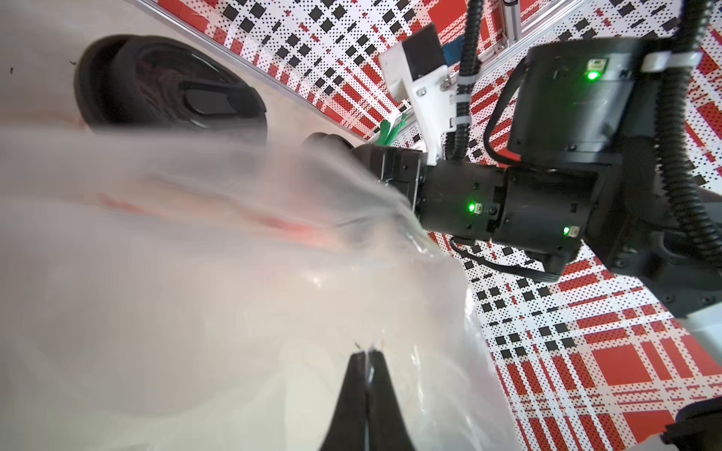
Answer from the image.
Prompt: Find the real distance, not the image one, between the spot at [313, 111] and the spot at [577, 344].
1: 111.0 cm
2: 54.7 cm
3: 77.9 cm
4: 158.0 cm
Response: 3

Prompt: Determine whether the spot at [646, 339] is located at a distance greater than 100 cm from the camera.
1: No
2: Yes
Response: 1

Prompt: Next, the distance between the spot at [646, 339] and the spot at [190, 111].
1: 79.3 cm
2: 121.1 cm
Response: 1

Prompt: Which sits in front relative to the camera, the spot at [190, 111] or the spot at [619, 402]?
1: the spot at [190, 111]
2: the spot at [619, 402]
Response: 1

